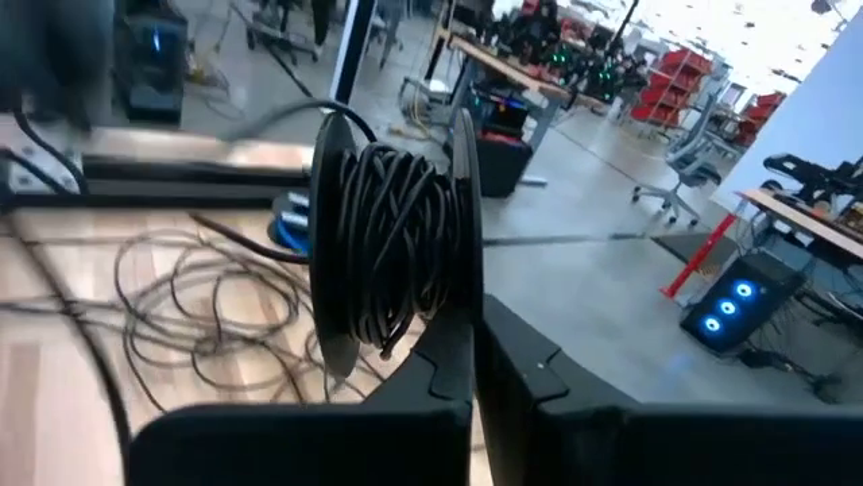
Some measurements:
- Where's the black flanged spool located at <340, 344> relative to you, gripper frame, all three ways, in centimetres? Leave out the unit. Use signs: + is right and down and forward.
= (-3.4, 1.1, 0.2)
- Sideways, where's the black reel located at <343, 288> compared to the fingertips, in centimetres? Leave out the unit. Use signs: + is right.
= -3.3
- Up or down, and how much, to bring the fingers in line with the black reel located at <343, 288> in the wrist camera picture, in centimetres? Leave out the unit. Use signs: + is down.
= -0.5
